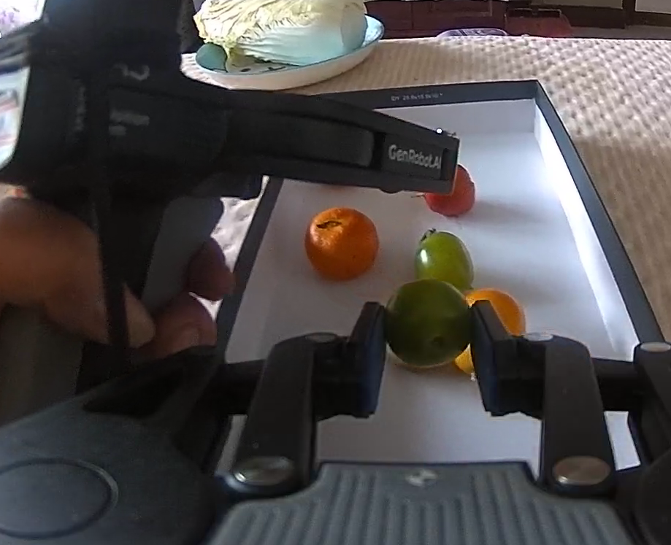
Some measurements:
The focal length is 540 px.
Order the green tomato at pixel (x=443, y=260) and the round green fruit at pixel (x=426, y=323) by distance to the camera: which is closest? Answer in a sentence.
Comparing the green tomato at pixel (x=443, y=260) with the round green fruit at pixel (x=426, y=323), the nearer to the camera is the round green fruit.
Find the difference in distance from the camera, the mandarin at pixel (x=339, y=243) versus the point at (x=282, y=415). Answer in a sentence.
The mandarin at pixel (x=339, y=243) sits deeper in the scene than the point at (x=282, y=415), by 19.6 cm.
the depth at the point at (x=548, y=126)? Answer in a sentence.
The camera sees the point at (x=548, y=126) at a depth of 33.0 cm.
